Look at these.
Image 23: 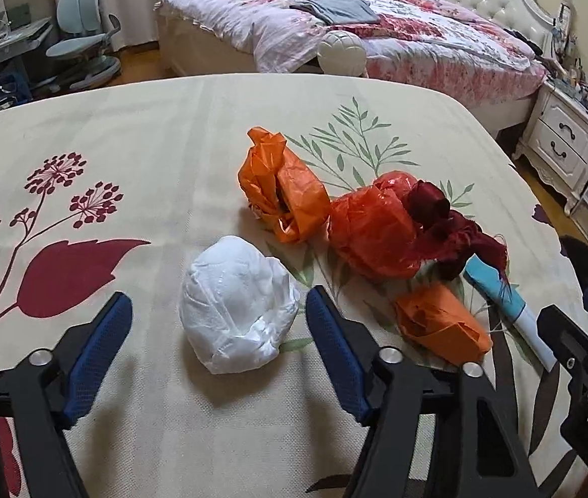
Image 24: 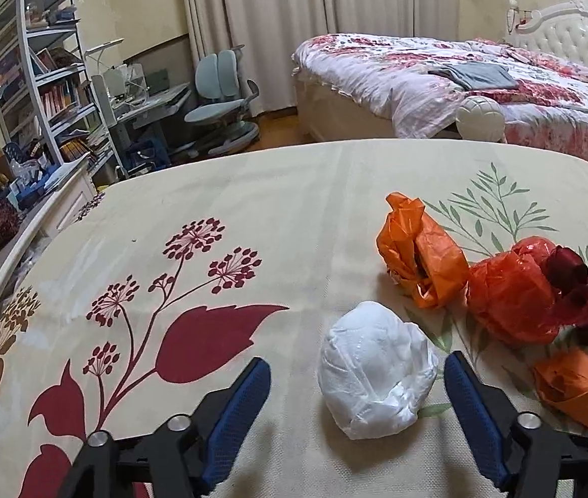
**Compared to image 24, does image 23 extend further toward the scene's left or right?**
Right

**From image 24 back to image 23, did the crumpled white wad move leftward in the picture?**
Yes

